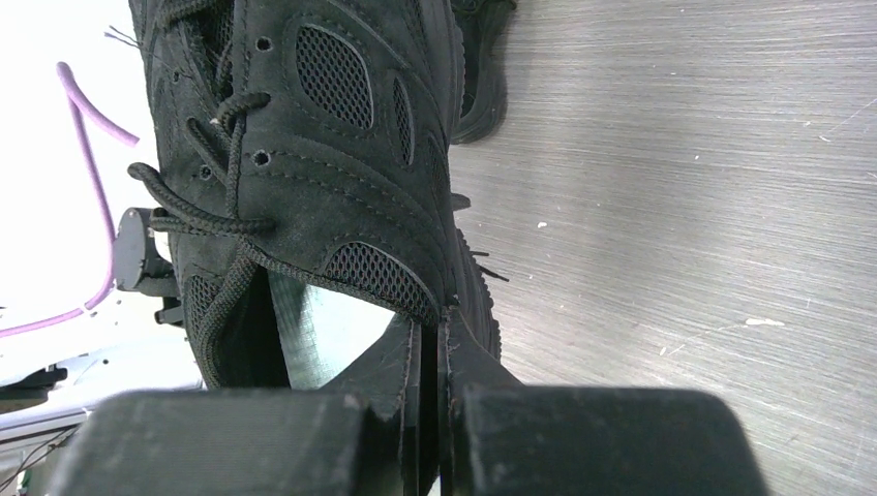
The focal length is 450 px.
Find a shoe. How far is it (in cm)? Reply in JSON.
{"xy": [305, 90], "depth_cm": 11.9}
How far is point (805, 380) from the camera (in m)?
0.382
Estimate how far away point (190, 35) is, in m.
0.127
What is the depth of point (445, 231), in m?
0.133
